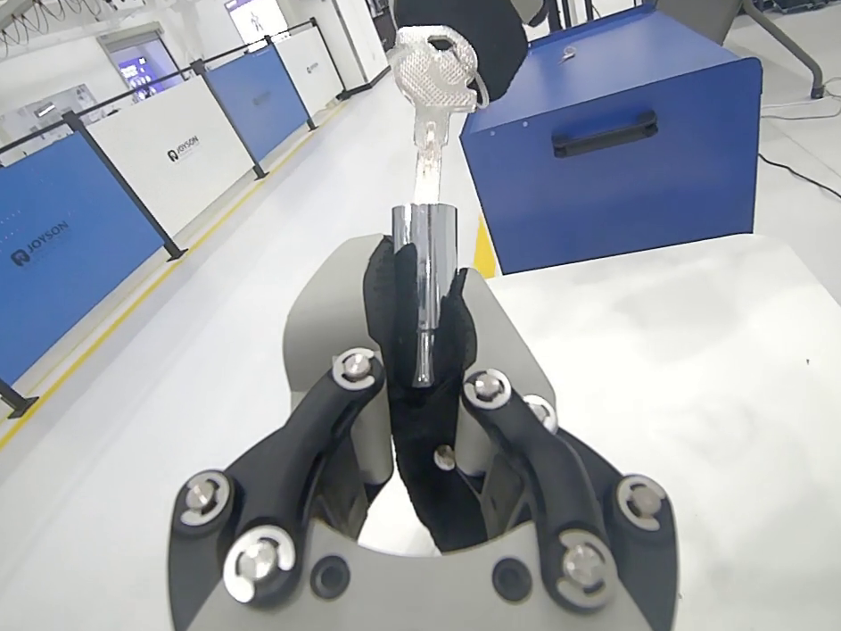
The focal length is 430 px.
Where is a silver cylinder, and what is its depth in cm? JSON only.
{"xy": [424, 226], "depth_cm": 11.8}
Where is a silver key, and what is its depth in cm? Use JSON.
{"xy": [432, 75], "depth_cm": 12.7}
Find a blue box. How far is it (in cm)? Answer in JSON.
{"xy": [622, 147], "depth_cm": 61.5}
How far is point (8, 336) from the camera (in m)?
2.221
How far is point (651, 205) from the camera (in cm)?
65.6
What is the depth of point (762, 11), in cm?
328.4
